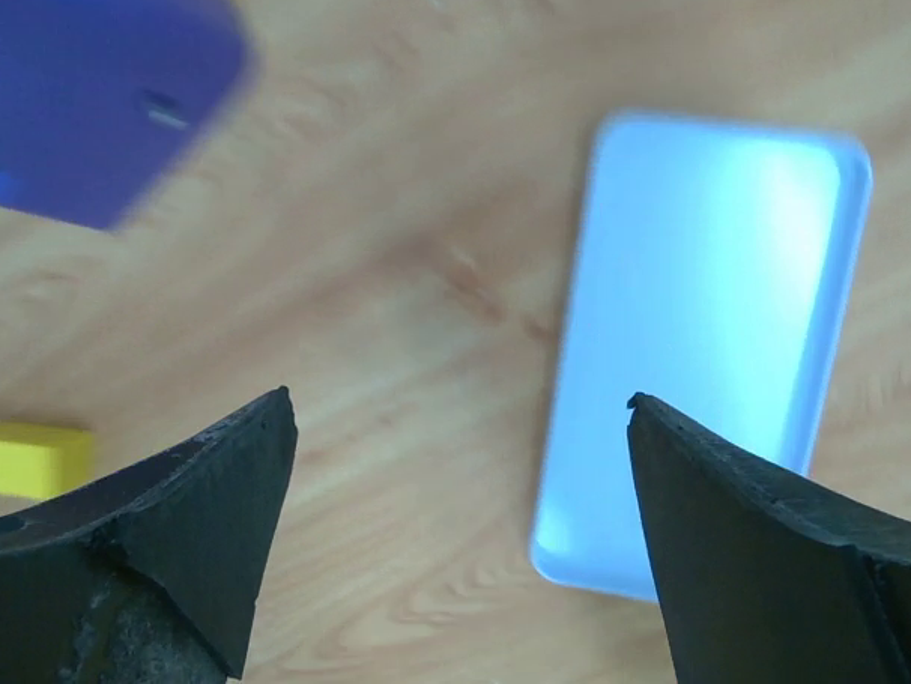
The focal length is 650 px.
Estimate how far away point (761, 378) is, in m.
0.259
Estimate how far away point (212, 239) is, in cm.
28.2
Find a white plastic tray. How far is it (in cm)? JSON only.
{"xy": [728, 202], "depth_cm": 25.1}
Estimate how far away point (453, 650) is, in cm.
29.4
